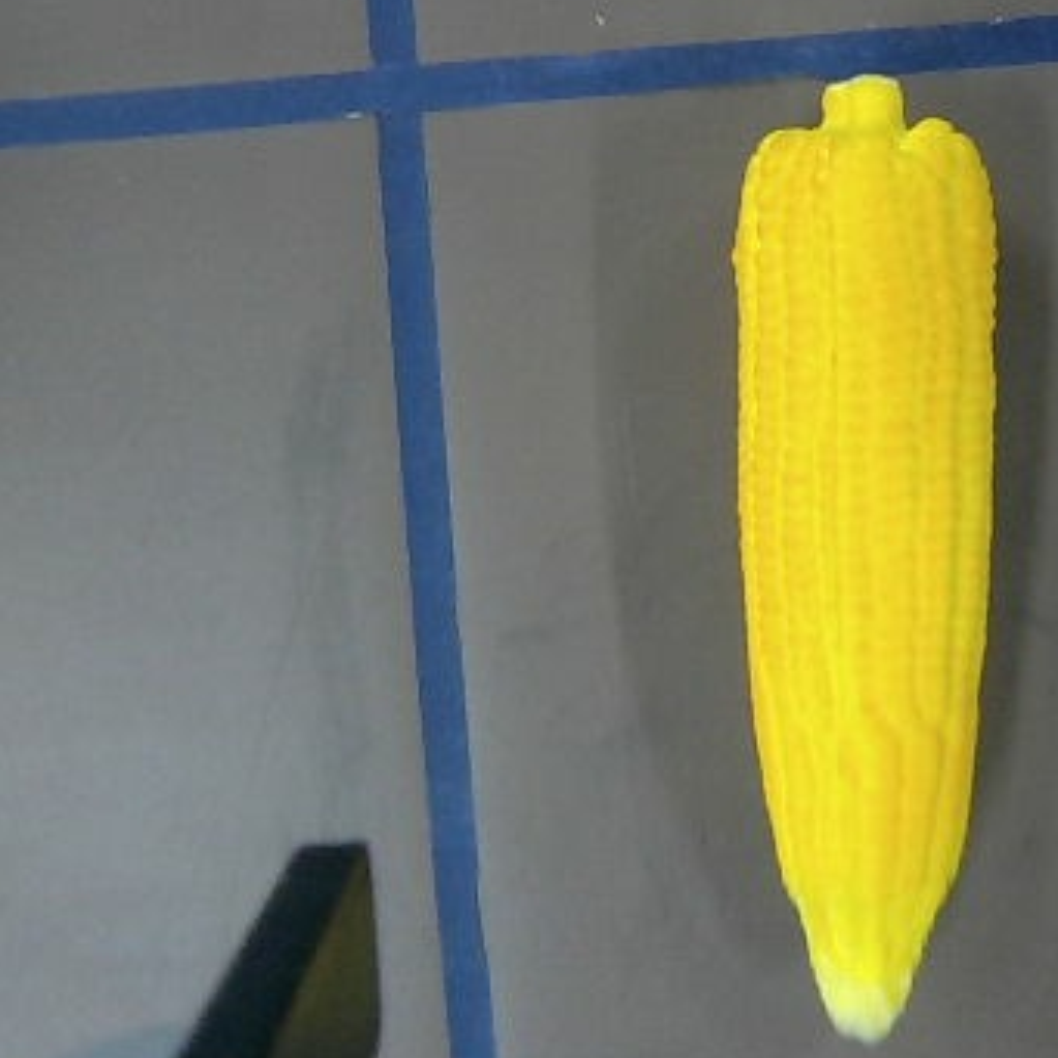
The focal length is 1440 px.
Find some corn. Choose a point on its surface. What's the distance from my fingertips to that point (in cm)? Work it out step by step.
Where the fingertips would meet: at (802, 871), depth ≈ 16.0 cm
Corn: at (864, 221), depth ≈ 25.9 cm
Forward = object depth − fingertip depth = 25.9 − 16.0 = 9.9 cm
Right of the fingertips ≈ 1.9 cm
Down from the fingertips ≈ -8.1 cm
Total distance = √(forward² + right² + down²) = √(9.9² + 1.9² + (-8.1)²) = 12.9 cm
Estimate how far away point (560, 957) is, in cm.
31.1
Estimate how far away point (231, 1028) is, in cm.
11.2
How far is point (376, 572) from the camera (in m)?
0.308
